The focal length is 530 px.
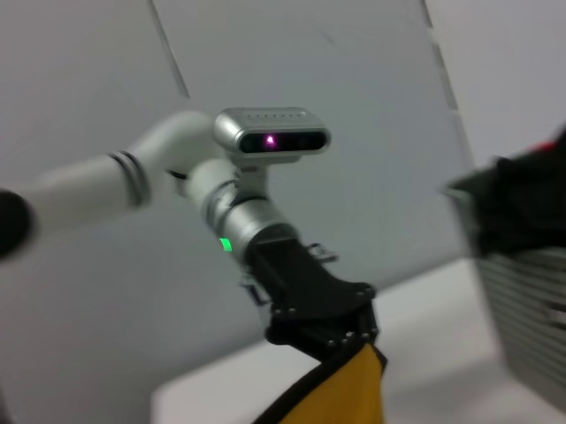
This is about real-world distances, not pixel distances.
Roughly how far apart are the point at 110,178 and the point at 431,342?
1.395 ft

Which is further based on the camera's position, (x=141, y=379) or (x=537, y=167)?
(x=141, y=379)

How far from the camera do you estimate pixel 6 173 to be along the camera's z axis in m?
0.79

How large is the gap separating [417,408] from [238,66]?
556mm

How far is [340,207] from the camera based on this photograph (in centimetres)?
88.6

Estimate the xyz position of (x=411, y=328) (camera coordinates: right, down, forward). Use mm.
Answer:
(164, 154, 718)

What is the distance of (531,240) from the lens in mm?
369

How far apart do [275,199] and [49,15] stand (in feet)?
1.40

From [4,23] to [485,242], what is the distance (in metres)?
0.73

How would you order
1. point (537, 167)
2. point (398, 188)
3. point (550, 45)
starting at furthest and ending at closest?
point (398, 188) → point (550, 45) → point (537, 167)

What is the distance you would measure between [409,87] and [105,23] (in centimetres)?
48.1

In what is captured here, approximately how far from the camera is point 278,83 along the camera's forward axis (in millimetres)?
846

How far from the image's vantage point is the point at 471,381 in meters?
0.55

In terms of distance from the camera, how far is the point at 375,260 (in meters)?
0.91

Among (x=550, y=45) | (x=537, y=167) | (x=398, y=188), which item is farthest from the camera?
(x=398, y=188)

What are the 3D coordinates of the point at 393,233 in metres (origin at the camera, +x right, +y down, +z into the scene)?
(0.176, 0.035, 0.907)

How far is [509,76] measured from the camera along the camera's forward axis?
788 millimetres

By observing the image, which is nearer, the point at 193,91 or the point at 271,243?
the point at 271,243

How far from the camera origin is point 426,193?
0.91 metres

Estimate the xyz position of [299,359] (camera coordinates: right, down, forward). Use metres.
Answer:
(0.014, 0.200, 0.735)

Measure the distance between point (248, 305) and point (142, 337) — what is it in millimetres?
173

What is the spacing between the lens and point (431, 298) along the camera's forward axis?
0.80m

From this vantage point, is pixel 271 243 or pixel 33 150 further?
pixel 33 150
